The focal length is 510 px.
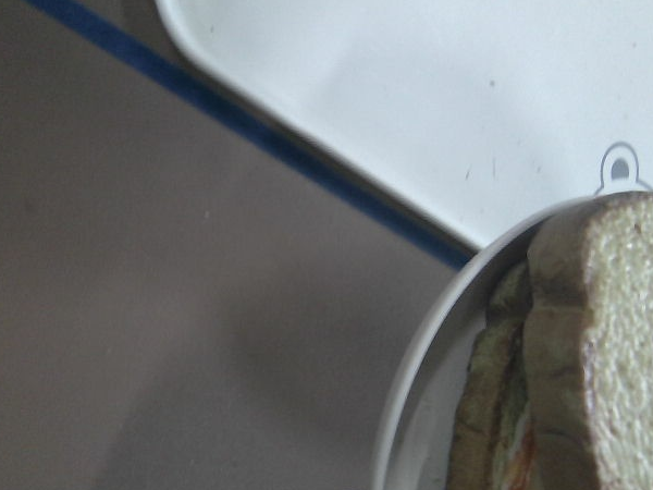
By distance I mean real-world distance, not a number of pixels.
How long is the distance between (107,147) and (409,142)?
0.440ft

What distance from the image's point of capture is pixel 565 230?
147 millimetres

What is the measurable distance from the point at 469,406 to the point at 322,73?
0.491 ft

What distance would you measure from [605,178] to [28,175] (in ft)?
0.992

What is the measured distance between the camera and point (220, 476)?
0.220 m

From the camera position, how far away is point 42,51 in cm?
18.1

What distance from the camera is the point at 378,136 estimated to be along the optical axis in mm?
237

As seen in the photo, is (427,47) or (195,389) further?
(427,47)

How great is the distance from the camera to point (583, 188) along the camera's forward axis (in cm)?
29.8

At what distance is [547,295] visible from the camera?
142 millimetres

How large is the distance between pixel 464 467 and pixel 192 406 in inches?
4.54

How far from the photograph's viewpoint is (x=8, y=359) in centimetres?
18.4

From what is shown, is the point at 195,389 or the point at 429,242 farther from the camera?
the point at 429,242

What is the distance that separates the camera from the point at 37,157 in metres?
0.183

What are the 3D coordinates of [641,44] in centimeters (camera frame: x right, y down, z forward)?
(19.4, -12.4, 31.0)

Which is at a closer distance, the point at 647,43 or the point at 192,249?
the point at 192,249

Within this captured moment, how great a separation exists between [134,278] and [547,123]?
0.230 meters

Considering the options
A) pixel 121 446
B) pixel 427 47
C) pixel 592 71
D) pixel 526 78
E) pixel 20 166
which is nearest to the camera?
pixel 20 166

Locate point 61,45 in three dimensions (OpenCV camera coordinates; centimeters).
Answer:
(-9.5, -7.2, 18.4)

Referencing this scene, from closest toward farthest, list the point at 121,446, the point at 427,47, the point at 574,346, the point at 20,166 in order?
the point at 574,346 → the point at 20,166 → the point at 121,446 → the point at 427,47

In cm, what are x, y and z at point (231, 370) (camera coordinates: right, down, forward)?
(-4.1, 5.4, 21.9)

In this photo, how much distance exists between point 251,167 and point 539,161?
16.4 centimetres

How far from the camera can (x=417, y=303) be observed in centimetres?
25.7
